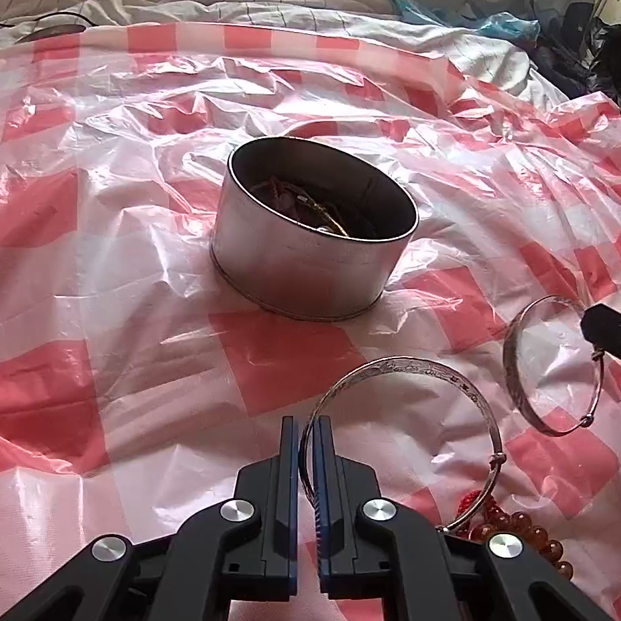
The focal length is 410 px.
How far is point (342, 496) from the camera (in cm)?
8.5
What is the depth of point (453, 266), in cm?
24.6
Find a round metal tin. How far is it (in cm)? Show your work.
Pixel: (302, 265)
Endpoints: (218, 203), (398, 260)
Size in the image = sqrt((398 - 218)^2 + (260 - 203)^2) = 189 px
Real size ≈ 8.6 cm
Depth = focal length * real size / size in the image = 410 * 8.6 / 189 = 18.7 cm
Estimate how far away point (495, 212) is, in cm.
28.0
